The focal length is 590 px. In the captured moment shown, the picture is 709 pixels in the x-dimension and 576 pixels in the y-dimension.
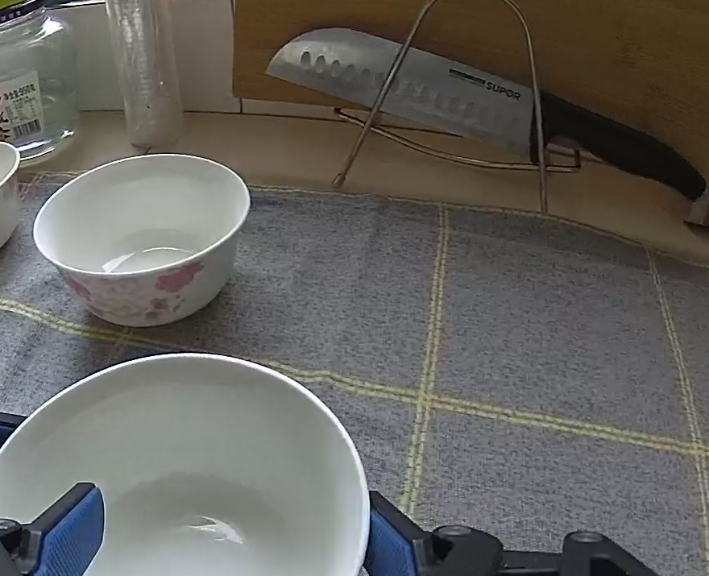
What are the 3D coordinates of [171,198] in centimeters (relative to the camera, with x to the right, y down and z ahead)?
(-10.1, -5.2, 32.5)

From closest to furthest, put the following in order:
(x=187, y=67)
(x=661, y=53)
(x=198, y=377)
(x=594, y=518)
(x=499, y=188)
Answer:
(x=198, y=377) → (x=594, y=518) → (x=661, y=53) → (x=499, y=188) → (x=187, y=67)

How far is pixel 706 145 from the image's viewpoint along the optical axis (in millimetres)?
353

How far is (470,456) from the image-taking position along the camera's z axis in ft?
0.819

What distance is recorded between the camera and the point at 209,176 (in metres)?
0.317

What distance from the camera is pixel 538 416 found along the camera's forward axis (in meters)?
0.268

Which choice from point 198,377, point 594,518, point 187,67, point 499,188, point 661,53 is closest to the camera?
point 198,377

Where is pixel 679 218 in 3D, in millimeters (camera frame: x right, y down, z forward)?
(258, -60, 421)

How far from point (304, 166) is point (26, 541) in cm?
36.5

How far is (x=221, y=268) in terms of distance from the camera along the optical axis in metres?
0.281

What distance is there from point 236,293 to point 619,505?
21.9cm

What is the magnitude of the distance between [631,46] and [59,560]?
402mm

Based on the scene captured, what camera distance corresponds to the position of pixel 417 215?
38.2 centimetres

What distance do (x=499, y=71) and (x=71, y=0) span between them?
0.360 meters

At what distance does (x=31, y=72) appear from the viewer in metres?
0.382

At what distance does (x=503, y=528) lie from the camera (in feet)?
0.734

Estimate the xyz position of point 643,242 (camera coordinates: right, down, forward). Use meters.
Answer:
(0.204, -0.036, 0.385)

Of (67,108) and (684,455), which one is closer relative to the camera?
(684,455)

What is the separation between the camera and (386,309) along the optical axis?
315 mm

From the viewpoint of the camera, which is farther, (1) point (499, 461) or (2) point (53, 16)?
(2) point (53, 16)

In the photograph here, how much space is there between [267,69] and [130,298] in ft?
0.647

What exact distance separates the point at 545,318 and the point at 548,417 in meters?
0.068

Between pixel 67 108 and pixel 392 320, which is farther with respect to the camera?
pixel 67 108
